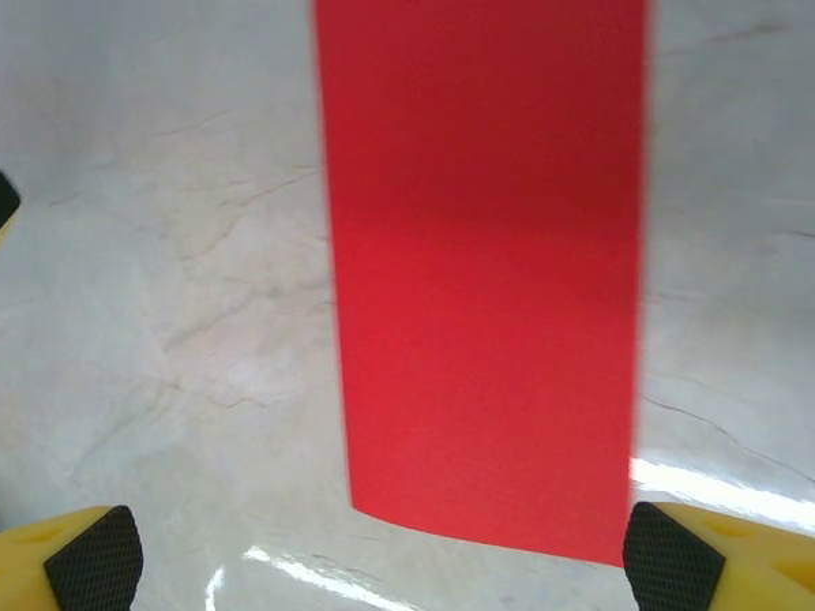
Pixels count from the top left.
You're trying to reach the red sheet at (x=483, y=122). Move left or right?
right
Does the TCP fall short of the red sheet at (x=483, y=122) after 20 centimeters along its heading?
no
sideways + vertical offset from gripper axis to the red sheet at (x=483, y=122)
right 3.0 centimeters, up 5.8 centimeters
